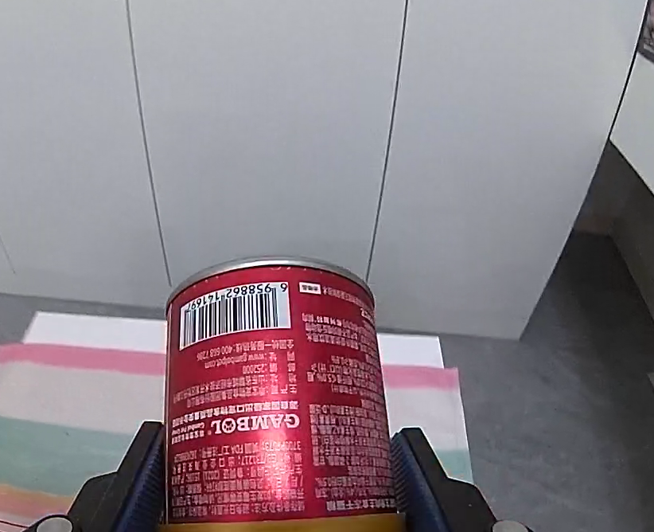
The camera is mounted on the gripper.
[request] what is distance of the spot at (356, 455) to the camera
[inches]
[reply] 3.5
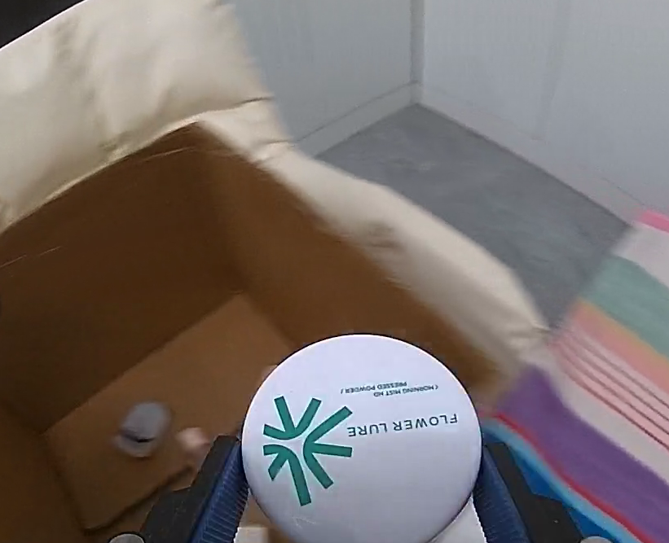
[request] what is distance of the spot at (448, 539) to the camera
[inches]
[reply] 12.5
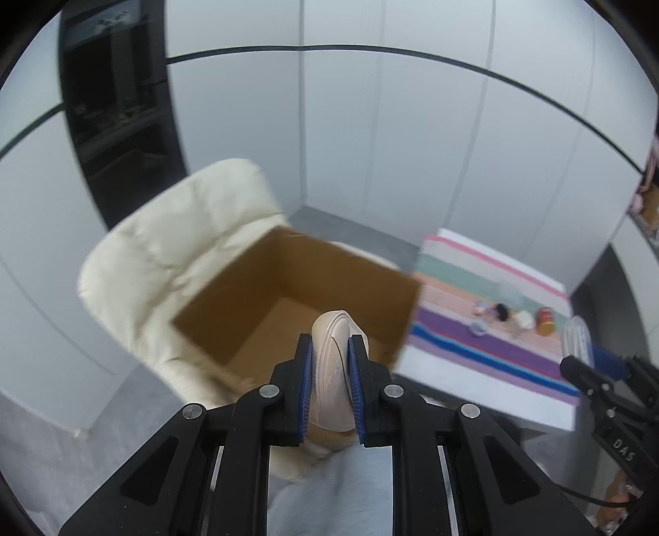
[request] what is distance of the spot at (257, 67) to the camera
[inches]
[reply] 29.9
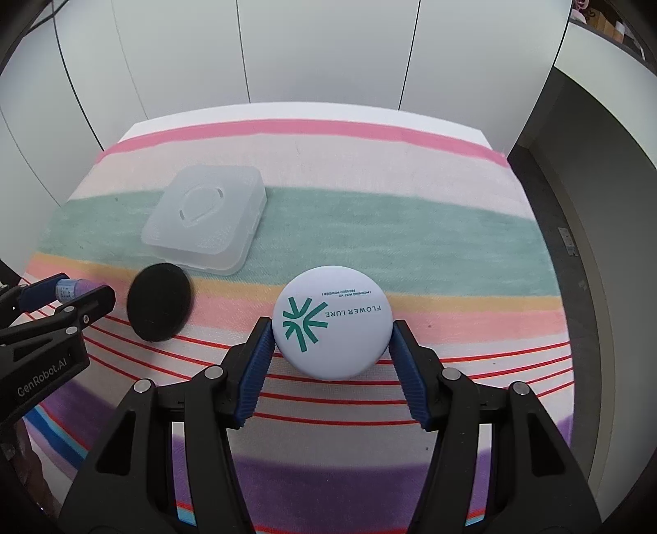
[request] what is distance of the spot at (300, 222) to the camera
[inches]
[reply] 7.1
